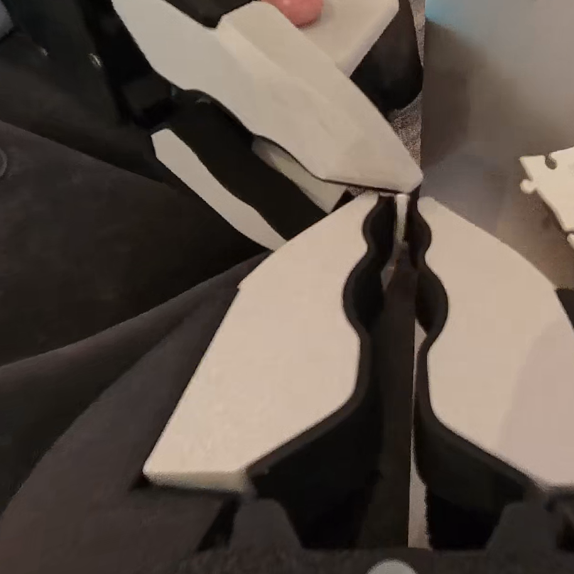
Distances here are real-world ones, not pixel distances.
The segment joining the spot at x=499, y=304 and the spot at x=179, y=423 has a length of 5 cm.
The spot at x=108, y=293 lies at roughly 30 cm from the camera.
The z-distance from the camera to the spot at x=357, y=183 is 12 cm.
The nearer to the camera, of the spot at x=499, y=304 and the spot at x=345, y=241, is the spot at x=499, y=304.
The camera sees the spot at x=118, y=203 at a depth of 32 cm.
